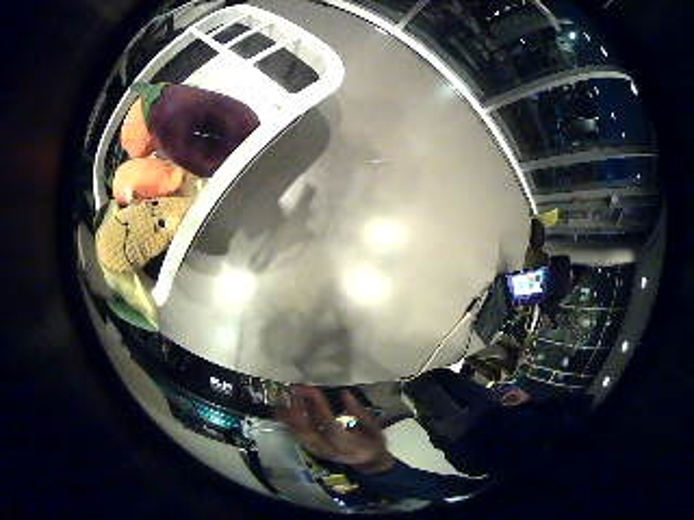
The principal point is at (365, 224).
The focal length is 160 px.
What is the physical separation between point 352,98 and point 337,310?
1.373 ft

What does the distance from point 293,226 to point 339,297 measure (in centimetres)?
14.9

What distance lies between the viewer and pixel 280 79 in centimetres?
17.3

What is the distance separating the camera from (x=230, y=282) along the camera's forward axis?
191 millimetres

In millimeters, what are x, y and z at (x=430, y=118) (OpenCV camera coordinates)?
(172, -270, 390)

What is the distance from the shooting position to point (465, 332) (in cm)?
45.6

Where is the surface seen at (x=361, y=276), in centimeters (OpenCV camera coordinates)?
(-1.3, 11.3, 29.0)

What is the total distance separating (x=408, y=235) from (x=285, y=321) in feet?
0.957

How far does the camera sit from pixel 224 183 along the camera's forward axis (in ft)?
0.341

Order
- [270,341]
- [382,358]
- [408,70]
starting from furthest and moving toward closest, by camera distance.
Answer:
[408,70] → [382,358] → [270,341]

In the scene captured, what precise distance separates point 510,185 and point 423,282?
0.736 meters

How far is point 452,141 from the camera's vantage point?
1.402 ft

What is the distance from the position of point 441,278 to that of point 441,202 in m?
0.199

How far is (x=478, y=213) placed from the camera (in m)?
0.479

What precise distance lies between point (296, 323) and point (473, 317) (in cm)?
61.3

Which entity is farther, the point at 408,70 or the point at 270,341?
the point at 408,70

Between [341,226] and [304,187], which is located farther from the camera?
[341,226]

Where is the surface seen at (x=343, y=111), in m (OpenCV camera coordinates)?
(-0.048, -0.204, 0.283)

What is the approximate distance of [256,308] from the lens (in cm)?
20.6

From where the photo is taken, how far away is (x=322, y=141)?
26.5 cm

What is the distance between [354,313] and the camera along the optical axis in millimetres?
281

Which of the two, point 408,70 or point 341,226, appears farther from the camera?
point 408,70

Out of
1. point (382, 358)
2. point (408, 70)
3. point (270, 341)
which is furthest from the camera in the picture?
point (408, 70)
